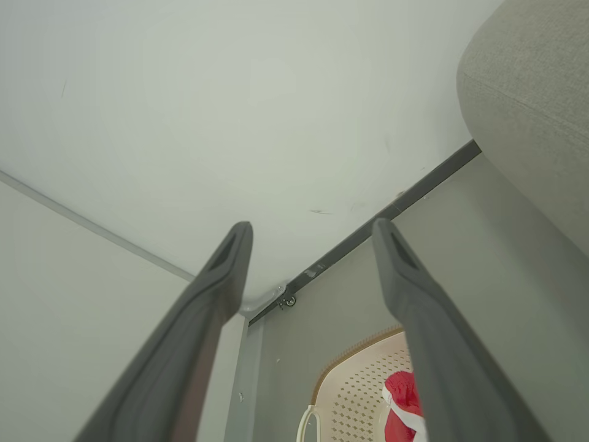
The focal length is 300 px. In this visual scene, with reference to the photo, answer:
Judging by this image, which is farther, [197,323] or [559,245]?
[559,245]

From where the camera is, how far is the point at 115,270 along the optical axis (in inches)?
34.94

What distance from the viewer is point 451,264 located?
65.0 centimetres

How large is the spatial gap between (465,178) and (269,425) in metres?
0.825

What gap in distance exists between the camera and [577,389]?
1.265ft

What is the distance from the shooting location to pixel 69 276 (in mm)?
793

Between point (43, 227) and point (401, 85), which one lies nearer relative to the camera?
point (401, 85)

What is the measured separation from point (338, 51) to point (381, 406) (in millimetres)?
713

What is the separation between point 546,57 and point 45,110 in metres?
0.950

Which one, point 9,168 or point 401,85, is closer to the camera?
point 401,85

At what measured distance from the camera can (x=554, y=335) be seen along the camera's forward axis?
0.439m

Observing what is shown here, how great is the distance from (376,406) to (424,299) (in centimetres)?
62.4

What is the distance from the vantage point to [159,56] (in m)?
0.638

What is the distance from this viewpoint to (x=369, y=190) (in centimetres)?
83.6

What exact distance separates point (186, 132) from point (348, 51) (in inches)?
16.37

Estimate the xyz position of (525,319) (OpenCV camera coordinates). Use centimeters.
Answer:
(37.2, 15.9, 48.2)

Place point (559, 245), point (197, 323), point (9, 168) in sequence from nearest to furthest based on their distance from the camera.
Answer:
point (197, 323)
point (559, 245)
point (9, 168)

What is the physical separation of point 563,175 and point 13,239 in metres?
1.076

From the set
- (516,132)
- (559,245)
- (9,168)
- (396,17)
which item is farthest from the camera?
(9,168)

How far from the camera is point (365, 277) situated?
84.5cm

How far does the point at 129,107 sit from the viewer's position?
0.708 metres

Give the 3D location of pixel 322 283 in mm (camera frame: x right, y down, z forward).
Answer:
(90, 203, 988)

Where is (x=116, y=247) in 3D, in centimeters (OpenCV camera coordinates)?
(-55.1, 8.2, 94.0)
